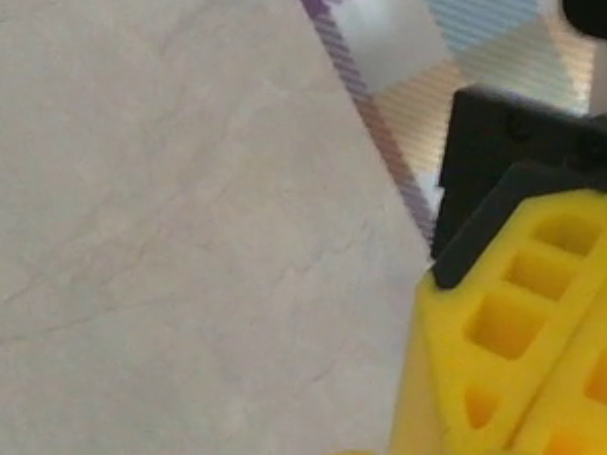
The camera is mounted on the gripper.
[request] Camera distance of the surface at x=7, y=238 in cm?
[reply] The depth at the surface at x=7, y=238 is 36.4cm.
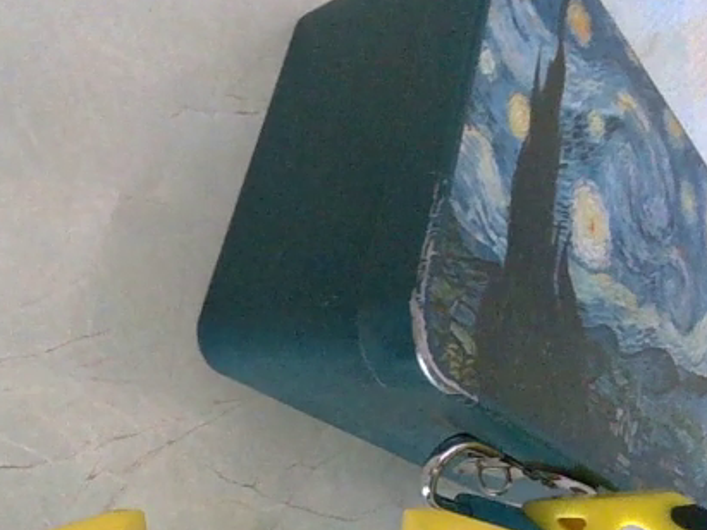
[request] Camera distance of the surface at x=88, y=460 in cm?
[reply] The depth at the surface at x=88, y=460 is 15.1cm.
